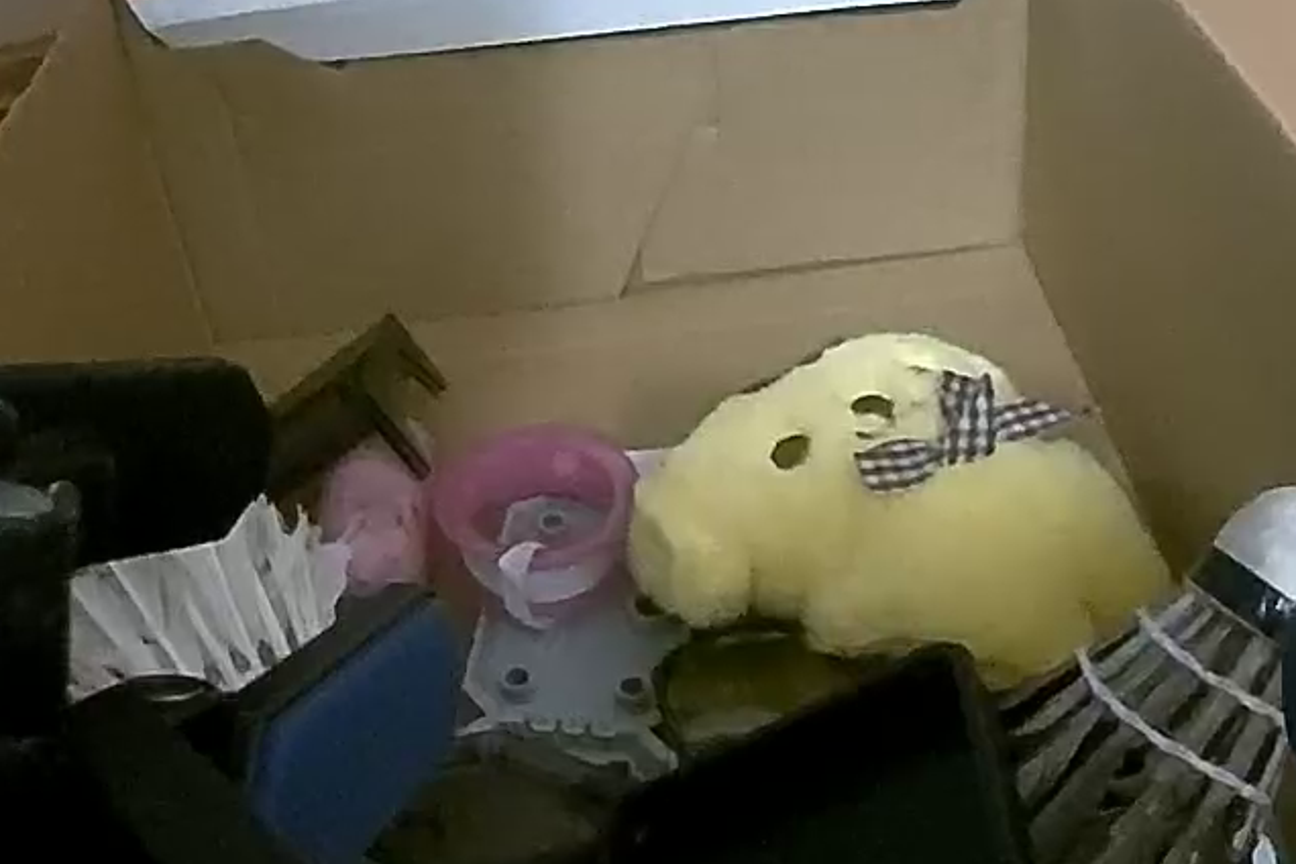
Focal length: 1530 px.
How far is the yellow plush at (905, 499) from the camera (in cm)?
30.2
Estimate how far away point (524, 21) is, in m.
0.370
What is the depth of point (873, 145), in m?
0.407
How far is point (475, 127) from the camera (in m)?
0.383
